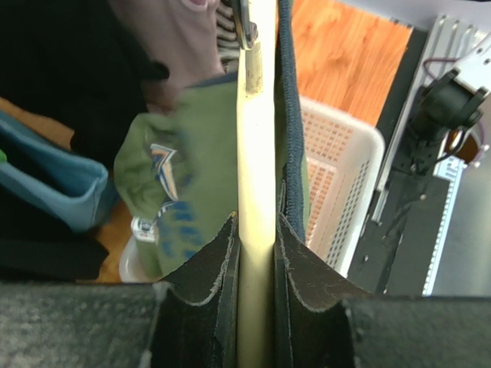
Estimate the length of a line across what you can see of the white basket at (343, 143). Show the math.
Real size ~ 23.4 cm
Edge pixels: (341, 111), (348, 270)
Size in pixels = sqrt((348 - 341)**2 + (270 - 111)**2) = 159 px
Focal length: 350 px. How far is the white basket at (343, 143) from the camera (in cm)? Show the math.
Depth = focal length * real size / size in pixels = 350 * 23.4 / 159 = 51.5 cm
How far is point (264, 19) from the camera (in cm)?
12.3
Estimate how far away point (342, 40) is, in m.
0.726
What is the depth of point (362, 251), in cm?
55.4
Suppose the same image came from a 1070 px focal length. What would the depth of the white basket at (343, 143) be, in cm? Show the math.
Depth = focal length * real size / size in pixels = 1070 * 23.4 / 159 = 157.5 cm
